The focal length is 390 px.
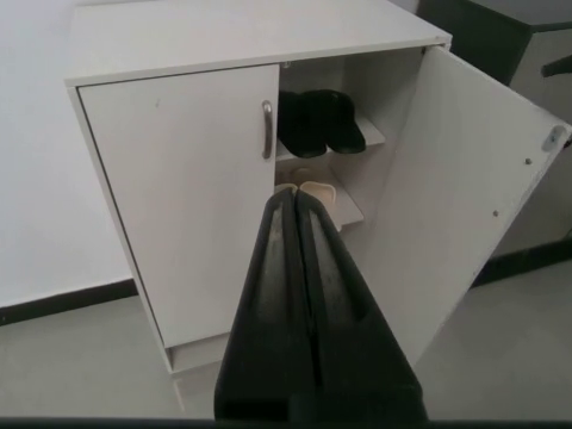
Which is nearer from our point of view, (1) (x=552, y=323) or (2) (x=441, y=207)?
(2) (x=441, y=207)

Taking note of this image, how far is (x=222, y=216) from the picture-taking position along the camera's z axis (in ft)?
2.15

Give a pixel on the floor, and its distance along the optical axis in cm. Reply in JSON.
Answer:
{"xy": [24, 370], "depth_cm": 97.8}

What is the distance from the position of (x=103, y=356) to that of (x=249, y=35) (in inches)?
36.00

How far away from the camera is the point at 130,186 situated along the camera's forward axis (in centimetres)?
54.1

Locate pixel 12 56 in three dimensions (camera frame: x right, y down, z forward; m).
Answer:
(-0.471, -0.273, 0.645)

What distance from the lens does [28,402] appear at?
0.93 meters

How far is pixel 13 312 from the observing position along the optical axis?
40.69 inches

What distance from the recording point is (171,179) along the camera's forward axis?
22.13 inches

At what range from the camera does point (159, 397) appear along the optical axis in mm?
973

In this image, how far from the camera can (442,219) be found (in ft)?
2.26

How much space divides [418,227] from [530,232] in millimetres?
625

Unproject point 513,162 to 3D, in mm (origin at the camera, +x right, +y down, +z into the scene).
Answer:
(298, -68, 531)

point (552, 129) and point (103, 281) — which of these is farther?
point (103, 281)

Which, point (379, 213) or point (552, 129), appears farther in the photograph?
point (379, 213)

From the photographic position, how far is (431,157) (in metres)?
0.68

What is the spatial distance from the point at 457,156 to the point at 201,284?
0.51 m

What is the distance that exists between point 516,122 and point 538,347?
949mm
